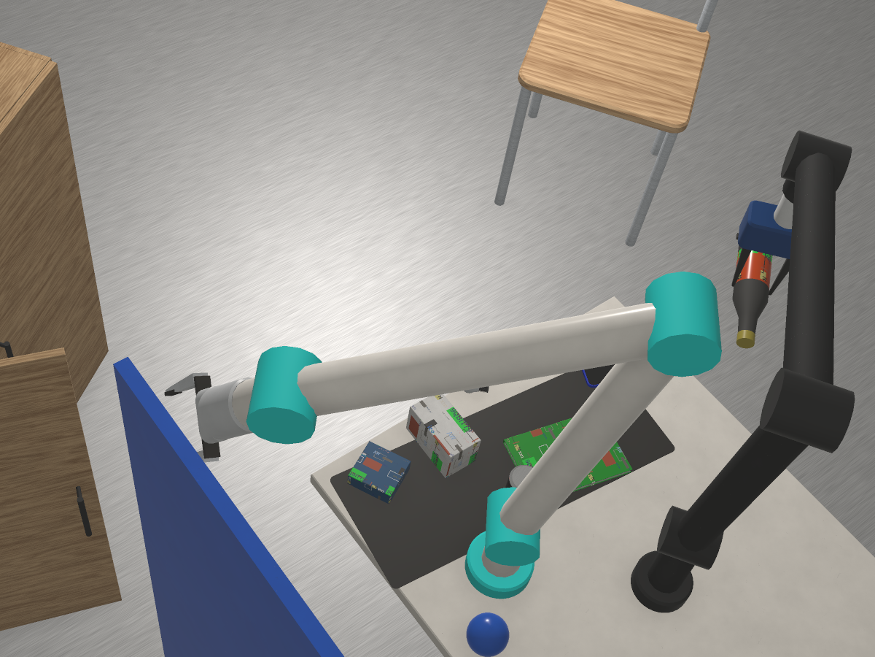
Need depth of the box at pixel 378,472 from the camera. I need it in m. Just the number.
1.97
Does the spot at pixel 228,33 appear closer to the camera than the bottle at pixel 751,295 in this picture?
no
How far is the box at pixel 378,472 from the ball at pixel 487,634? I need it in m. Just the number.
0.34
Compare the spot at pixel 569,480 with the spot at pixel 329,277: which one is closer to the camera?
spot at pixel 569,480
